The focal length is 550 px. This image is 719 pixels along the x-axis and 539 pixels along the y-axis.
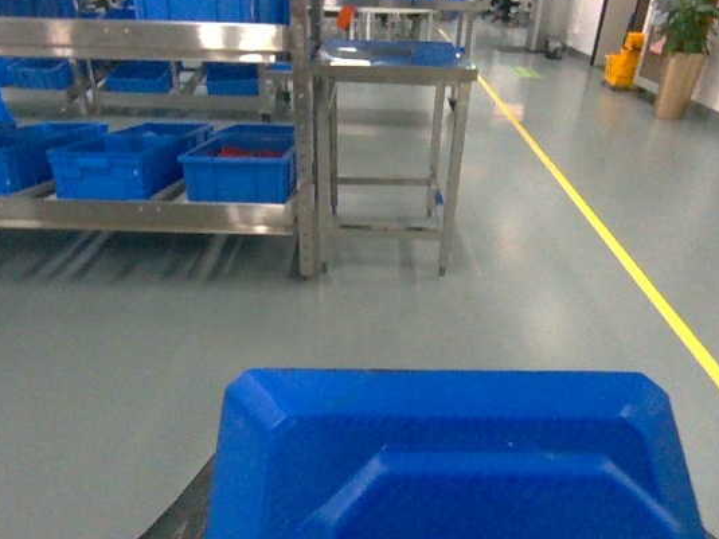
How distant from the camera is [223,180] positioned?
5.989 ft

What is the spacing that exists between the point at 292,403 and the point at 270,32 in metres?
1.653

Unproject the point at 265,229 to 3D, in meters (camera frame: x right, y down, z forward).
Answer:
(-0.319, -0.136, 1.858)

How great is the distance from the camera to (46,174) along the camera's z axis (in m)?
2.077

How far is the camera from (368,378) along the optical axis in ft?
0.241

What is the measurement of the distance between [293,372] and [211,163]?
1826mm

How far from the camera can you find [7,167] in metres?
1.890

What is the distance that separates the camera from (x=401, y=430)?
0.068m

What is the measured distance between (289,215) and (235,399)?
1799 mm

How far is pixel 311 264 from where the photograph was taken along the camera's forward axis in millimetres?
2092

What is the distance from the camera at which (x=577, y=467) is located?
61 mm

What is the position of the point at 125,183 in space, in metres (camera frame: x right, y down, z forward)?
(-0.796, -0.293, 1.869)

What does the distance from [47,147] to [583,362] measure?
2.071 m

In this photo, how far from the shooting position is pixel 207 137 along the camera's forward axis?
2474mm

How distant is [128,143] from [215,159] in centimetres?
63.7

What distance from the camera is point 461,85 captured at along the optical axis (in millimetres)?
1796

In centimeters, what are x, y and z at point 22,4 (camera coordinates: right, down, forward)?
(-119.5, -94.0, 196.4)
